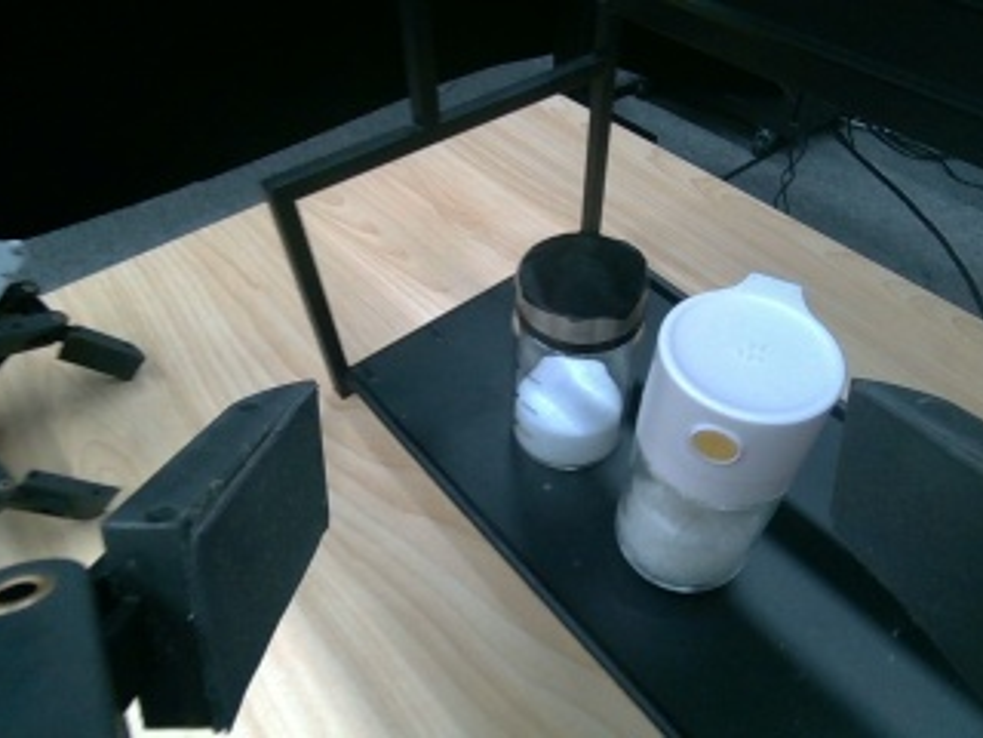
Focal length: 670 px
Input: Could you tell me the width of the black lid in cm? Use a full sentence.
Output: In reality, the black lid is 5.2 centimetres wide.
Input: What width must the gripper clear to close on the white-lidded jar located at (744, 388) in cm? Use a full sentence.
Output: The breadth of the white-lidded jar located at (744, 388) is about 5.4 centimetres.
Input: Which object, the white-lidded jar located at (744, 388) or the black lid, has more distance to the camera? Use a full sentence.
Output: Of the white-lidded jar located at (744, 388) and the black lid, the more distant from the viewpoint is the black lid.
